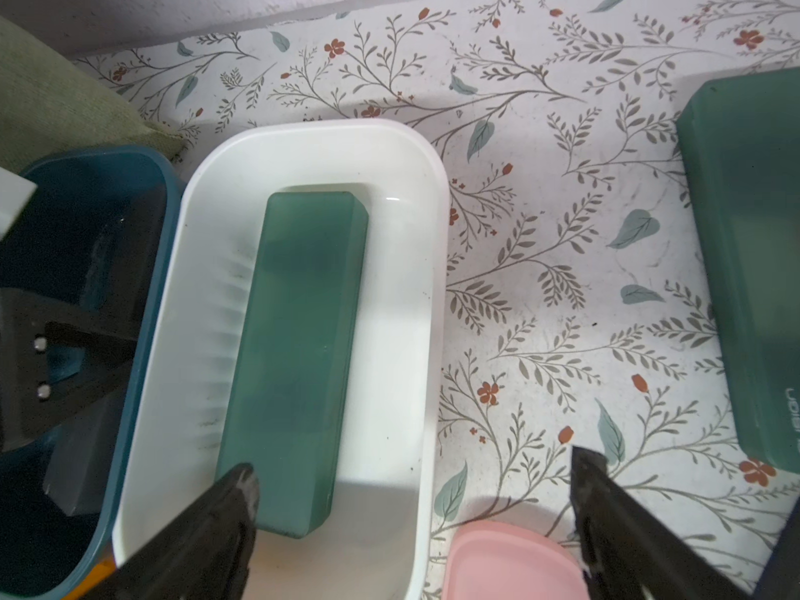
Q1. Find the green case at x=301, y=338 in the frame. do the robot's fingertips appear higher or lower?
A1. lower

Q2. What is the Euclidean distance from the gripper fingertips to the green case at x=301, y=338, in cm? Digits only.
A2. 13.9

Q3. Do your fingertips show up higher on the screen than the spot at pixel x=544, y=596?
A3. yes

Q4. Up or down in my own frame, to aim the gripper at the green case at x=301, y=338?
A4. down

